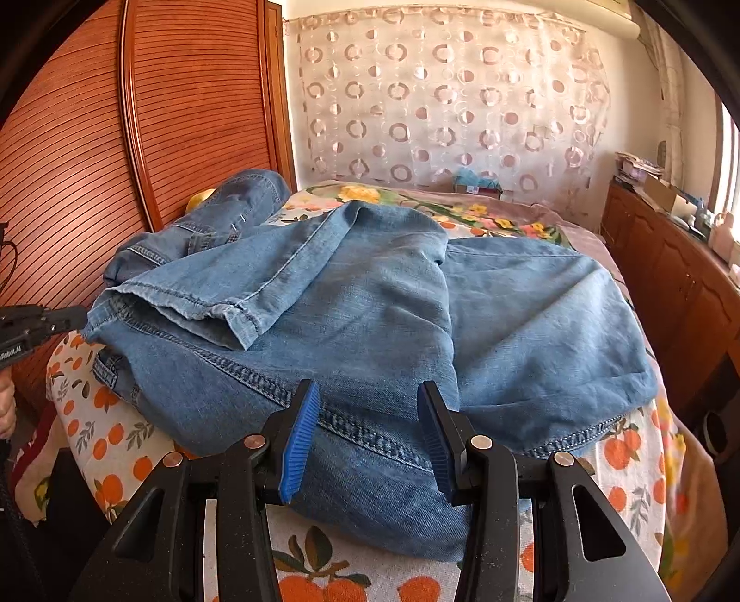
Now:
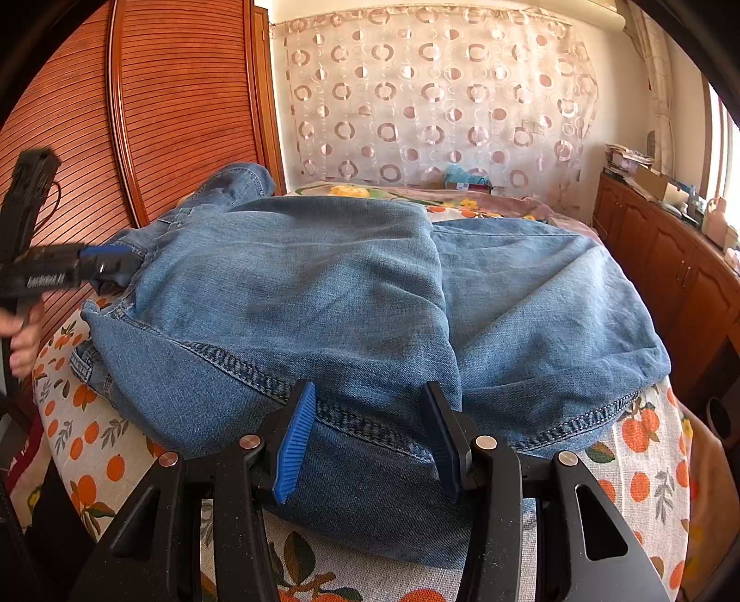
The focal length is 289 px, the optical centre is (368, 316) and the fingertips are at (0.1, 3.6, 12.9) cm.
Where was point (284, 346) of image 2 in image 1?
[303, 360]
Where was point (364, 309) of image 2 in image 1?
[376, 330]
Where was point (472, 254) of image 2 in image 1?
[478, 276]
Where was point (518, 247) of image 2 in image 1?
[522, 269]
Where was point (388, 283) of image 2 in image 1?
[399, 307]
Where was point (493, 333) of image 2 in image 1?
[493, 356]
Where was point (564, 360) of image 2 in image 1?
[554, 383]
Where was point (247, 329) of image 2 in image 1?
[268, 343]
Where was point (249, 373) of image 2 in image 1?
[272, 388]
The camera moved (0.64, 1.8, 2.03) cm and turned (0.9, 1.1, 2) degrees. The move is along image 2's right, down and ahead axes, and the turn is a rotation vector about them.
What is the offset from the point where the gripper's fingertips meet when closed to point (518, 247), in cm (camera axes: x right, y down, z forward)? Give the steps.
In image 1: (522, 269)
Lens distortion: too large to triangulate
Depth by eye: about 25.5 cm
Right of the camera: about 15.0 cm
Down from the camera: about -6.9 cm
From the fingertips = (right, down, depth) - fingertips = (15.0, -6.9, 25.5) - (0.1, 3.6, 12.9) = (14.9, -10.5, 12.6) cm
Would closing now pinch that exact spot? no
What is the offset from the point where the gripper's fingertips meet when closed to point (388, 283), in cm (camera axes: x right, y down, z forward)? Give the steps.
In image 1: (399, 307)
Lens distortion: small
With the camera's turn undone = (399, 307) rotated by (-0.9, -1.1, -2) degrees = (393, 311)
Parallax in y = 311 - 283 = 28 px
Pixels from centre = 311 - 316 = -5 px
Depth = (focal length * move down - pixels from centre * move ahead) / parallax = (289 * 1.8 - (-5) * 2.03) / 28 = (520.2 - (-10.15)) / 28 = 530.35 / 28 = 18.9 cm
Right of the camera = (x - centre x) * depth / focal length = (388 - 368) * 18.9 / 289 = 1.3 cm
Down from the camera = (y - centre y) * depth / focal length = (283 - 316) * 18.9 / 289 = -2.2 cm
From the fingertips = (right, down, depth) - fingertips = (1.3, -2.2, 18.9) - (0.1, 3.6, 12.9) = (1.2, -5.8, 6.0) cm
Would closing now pinch that exact spot? no
